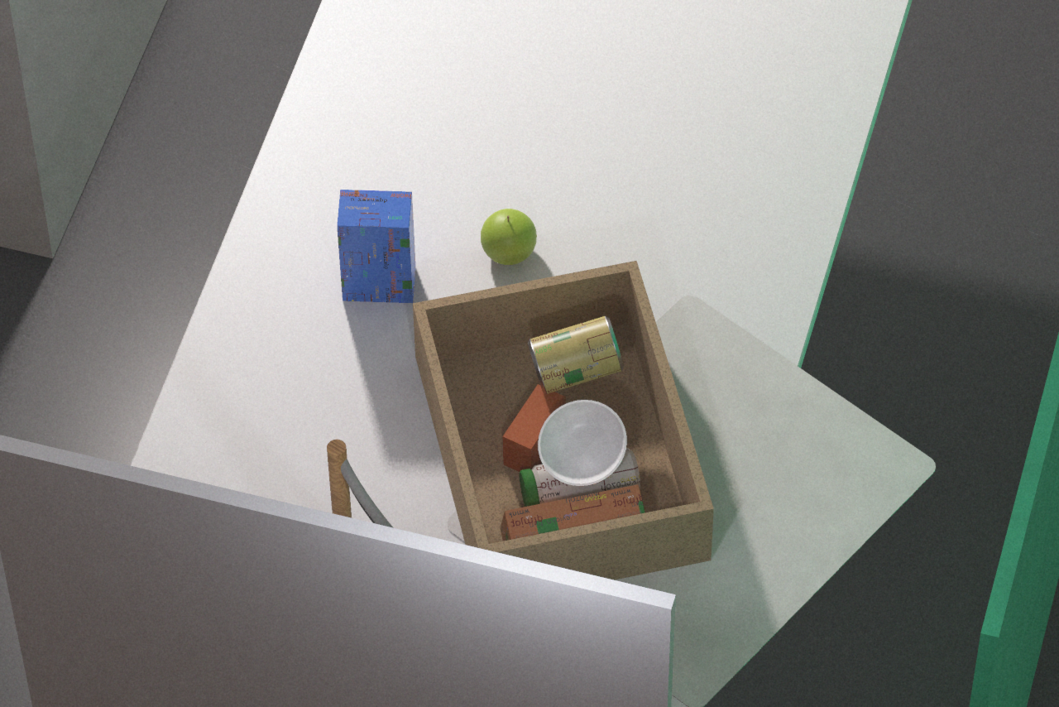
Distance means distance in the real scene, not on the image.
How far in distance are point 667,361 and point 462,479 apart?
31.9cm

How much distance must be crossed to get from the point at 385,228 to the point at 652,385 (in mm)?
403

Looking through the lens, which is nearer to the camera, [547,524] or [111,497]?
[111,497]

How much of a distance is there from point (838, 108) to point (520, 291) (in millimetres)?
607

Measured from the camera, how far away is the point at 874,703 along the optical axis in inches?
235.28

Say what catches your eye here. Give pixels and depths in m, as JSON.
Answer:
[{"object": "box", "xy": [376, 246], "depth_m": 5.361}, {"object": "block", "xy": [529, 430], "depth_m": 5.255}]

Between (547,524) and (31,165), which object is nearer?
(547,524)

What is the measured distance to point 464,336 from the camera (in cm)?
537.1

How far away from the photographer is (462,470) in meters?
5.156

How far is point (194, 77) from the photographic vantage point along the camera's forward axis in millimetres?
6676

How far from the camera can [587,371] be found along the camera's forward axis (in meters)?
5.243

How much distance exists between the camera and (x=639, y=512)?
16.917 feet

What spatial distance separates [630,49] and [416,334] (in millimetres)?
622

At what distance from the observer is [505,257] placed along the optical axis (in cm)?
545.6

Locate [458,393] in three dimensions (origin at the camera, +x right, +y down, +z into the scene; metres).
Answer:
(-0.093, 0.053, 5.368)

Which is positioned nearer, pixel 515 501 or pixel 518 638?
pixel 518 638

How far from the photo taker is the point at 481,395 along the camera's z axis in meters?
5.366

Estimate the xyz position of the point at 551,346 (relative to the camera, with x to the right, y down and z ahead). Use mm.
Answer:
(28, -9, 5240)
